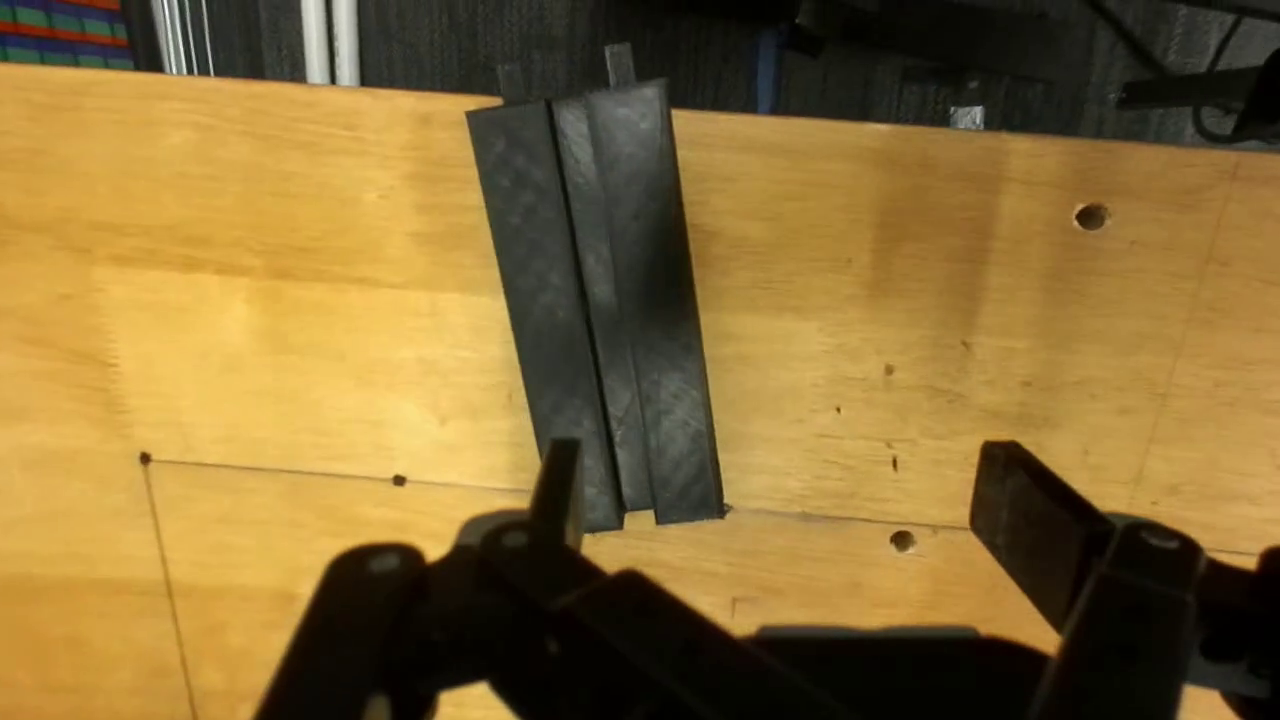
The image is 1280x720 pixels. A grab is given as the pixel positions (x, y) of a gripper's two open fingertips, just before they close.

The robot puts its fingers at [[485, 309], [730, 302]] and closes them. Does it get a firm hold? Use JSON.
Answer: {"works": true}

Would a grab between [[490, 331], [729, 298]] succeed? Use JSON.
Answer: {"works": true}

